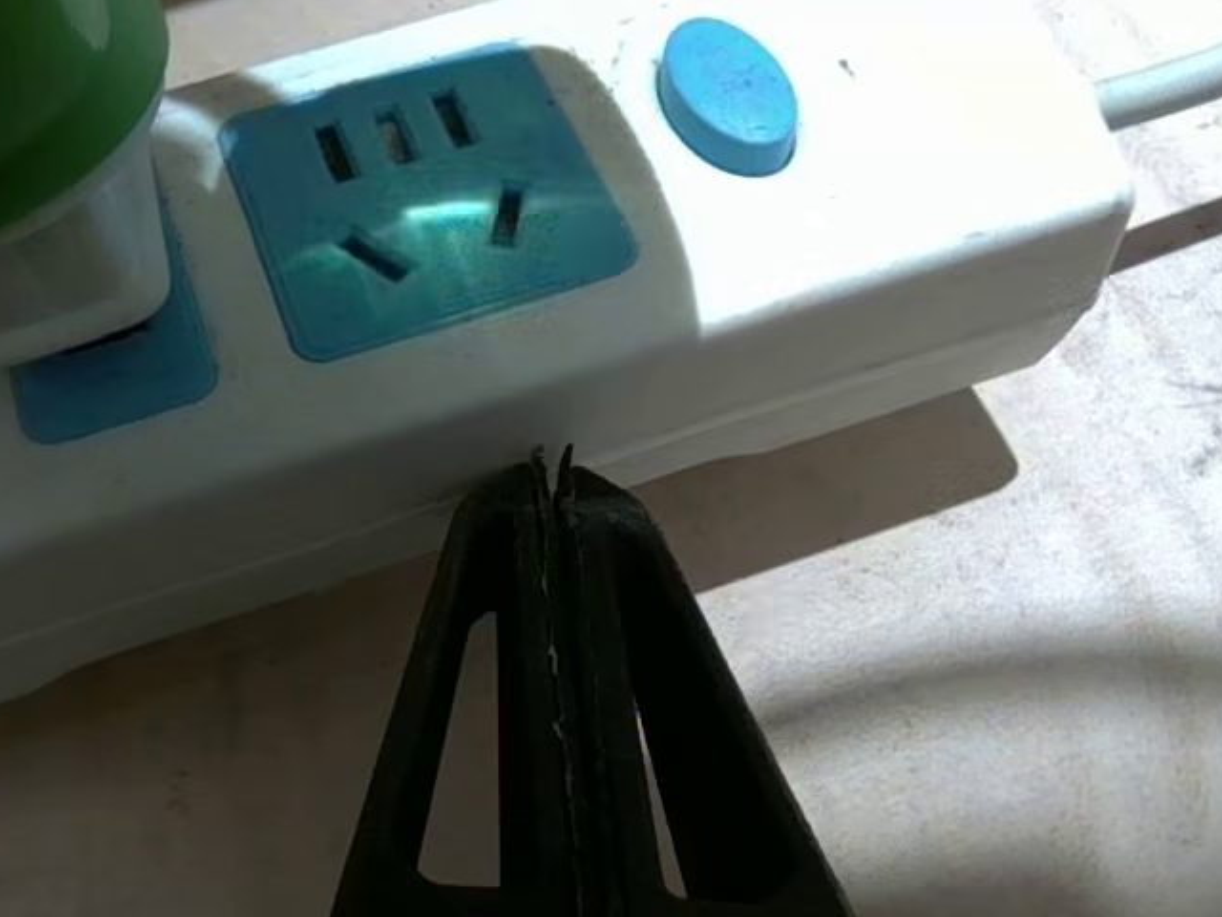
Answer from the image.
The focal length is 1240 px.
Width-wise, the round blue button comes in at 2.1 cm.
The camera is separated from the round blue button by 14.7 cm.
The distance between the camera and the power strip comes out to 13.9 cm.
